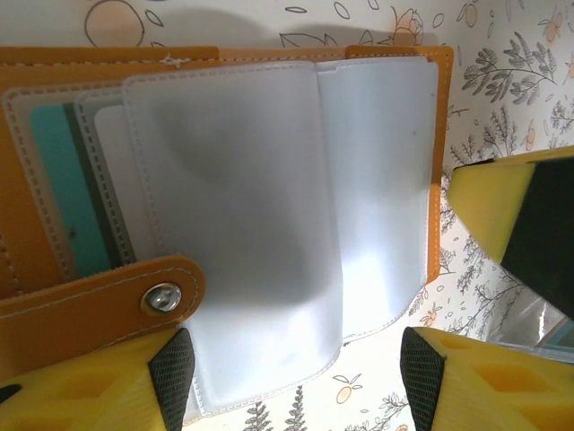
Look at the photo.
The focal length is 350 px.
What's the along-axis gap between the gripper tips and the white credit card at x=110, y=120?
about 0.3 in
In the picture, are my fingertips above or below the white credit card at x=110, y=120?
below
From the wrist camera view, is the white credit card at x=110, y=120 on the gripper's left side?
yes
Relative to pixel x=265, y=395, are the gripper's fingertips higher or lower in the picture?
higher
